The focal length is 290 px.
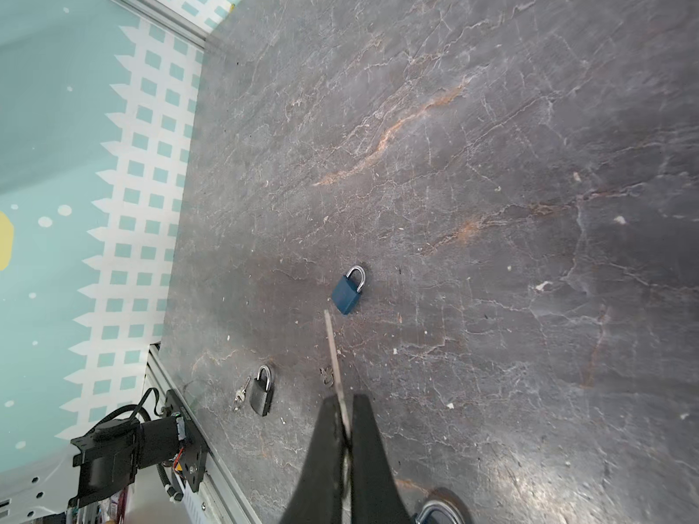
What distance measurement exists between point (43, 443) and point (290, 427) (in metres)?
0.692

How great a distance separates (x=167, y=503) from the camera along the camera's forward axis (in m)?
0.547

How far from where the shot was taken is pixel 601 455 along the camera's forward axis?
0.492 feet

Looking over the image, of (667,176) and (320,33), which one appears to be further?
(320,33)

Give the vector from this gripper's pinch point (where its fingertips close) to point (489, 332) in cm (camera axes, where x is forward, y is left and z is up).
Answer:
(9.4, -9.1, 0.5)

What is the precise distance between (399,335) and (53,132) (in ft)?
2.550

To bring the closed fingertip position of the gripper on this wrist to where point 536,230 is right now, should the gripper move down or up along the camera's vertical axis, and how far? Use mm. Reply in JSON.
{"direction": "up", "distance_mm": 65}

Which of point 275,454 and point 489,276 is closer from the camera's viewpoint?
point 489,276

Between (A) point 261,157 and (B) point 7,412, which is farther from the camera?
(B) point 7,412

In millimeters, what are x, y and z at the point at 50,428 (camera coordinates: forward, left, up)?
(636, 642, -335)

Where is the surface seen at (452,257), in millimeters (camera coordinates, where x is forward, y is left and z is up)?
(210, -74, 3)

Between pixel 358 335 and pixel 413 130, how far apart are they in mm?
172

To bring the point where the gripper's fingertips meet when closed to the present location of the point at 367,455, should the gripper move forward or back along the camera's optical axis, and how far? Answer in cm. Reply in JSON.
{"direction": "back", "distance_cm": 2.6}

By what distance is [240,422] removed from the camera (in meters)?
0.397

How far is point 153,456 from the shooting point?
0.455 metres

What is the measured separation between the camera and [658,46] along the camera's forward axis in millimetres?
144

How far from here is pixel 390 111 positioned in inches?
10.27

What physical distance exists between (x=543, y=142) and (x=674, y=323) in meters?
0.107

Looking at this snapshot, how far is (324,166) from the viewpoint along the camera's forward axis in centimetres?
31.8

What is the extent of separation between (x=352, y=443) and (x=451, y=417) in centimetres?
15.7

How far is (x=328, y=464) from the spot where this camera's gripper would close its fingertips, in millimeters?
29

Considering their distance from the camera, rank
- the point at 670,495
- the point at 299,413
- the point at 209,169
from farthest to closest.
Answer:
the point at 209,169 > the point at 299,413 > the point at 670,495

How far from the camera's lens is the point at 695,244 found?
133 mm

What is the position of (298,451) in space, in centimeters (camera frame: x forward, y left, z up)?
(30.9, 5.3, -18.2)

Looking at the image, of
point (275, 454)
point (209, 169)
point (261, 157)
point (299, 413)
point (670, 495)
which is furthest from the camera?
point (209, 169)

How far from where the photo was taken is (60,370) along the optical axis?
634mm

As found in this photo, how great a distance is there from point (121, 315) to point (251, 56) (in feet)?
2.032
